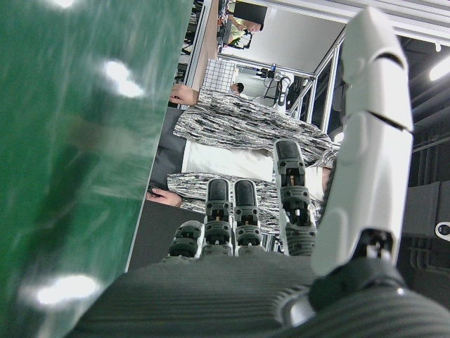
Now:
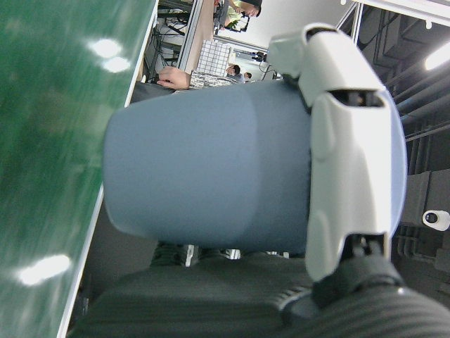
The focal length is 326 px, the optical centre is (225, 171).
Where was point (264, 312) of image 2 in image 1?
moved
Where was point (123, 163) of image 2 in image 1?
moved
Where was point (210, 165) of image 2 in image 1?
moved
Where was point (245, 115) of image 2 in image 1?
moved
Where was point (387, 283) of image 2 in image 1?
on the gripper
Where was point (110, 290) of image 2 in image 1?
on the gripper
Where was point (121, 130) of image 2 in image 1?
moved
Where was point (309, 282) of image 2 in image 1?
on the gripper
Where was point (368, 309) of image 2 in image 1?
on the gripper
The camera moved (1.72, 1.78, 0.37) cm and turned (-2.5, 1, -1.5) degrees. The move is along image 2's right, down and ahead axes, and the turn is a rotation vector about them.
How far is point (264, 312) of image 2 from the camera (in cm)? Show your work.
In image 1: it moved, so can't triangulate
Depth by eye ≈ 8.7 cm
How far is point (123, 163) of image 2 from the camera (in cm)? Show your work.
In image 1: it moved, so can't triangulate
Depth by eye ≈ 15.3 cm
